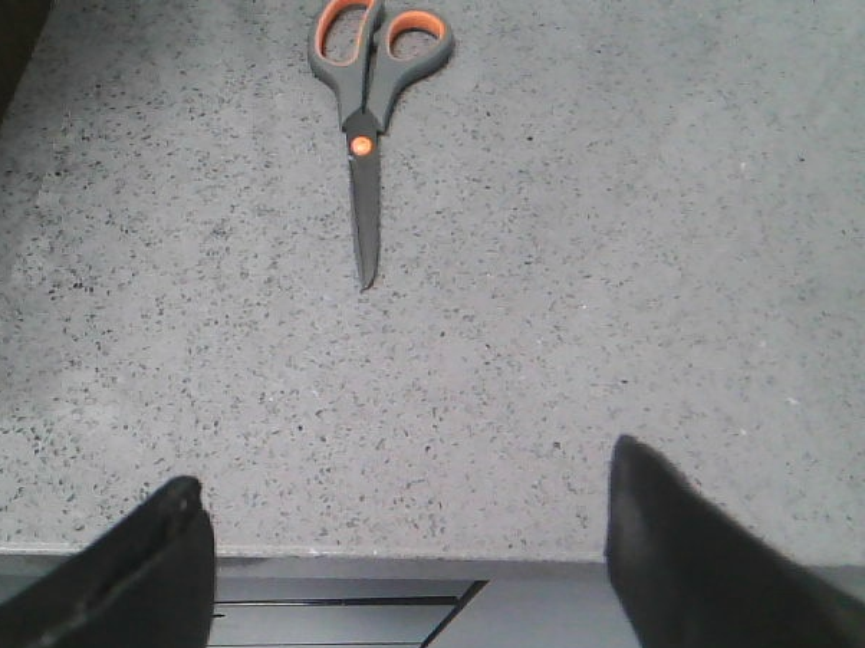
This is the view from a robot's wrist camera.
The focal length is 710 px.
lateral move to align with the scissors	left: 2.4 centimeters
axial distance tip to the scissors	29.6 centimeters
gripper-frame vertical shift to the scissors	up: 5.7 centimeters
